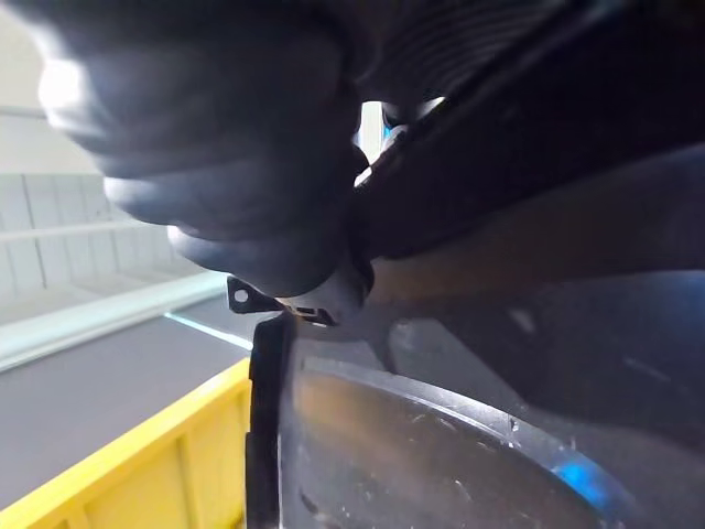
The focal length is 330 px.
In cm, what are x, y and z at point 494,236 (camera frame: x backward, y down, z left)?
(-13.0, -1.6, -5.8)

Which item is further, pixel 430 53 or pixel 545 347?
pixel 545 347

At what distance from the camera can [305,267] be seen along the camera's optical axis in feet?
0.227

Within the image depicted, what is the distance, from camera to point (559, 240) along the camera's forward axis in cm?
10.8

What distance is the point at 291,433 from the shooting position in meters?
0.167

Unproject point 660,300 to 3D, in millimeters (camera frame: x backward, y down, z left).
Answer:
(-63, 4, -60)

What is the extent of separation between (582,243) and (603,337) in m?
0.028

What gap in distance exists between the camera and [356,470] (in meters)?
0.113

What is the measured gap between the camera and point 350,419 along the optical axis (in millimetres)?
114

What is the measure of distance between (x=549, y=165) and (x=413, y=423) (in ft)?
0.247

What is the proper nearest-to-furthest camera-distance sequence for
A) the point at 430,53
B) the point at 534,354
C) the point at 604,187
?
the point at 430,53, the point at 604,187, the point at 534,354

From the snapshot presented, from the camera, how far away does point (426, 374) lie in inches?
4.26

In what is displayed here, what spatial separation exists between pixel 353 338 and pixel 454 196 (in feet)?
0.195

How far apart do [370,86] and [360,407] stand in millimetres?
92

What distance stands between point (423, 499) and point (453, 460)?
0.076 ft

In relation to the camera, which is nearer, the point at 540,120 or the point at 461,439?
the point at 540,120

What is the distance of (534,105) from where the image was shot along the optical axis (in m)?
0.060

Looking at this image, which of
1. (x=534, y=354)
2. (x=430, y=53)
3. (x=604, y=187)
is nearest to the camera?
(x=430, y=53)

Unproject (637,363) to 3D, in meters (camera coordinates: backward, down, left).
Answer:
(-0.068, 0.017, -0.060)

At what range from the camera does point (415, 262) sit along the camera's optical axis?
5.72 inches

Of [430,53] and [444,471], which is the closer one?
[430,53]

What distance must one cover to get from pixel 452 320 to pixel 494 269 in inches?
1.00

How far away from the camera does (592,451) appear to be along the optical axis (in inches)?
2.53
